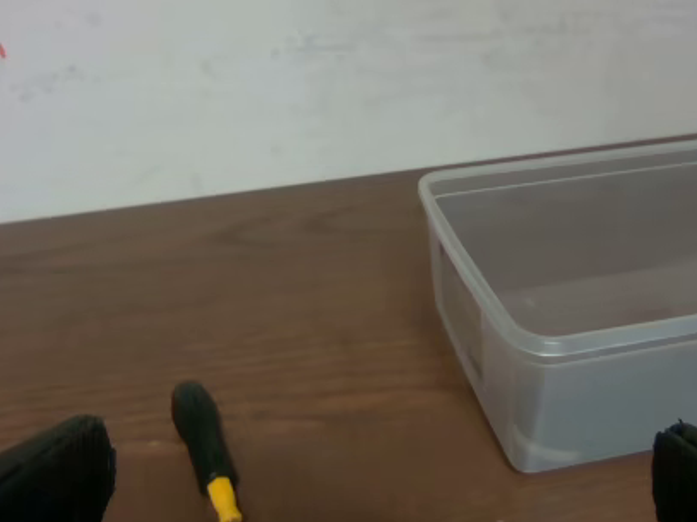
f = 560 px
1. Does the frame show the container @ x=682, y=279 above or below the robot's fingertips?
above
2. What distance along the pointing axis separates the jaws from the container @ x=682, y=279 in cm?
29.8 cm
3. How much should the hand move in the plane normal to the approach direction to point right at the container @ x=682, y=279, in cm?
22.6 cm to the right; 13.0 cm down
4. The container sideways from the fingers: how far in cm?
22.6 cm to the right
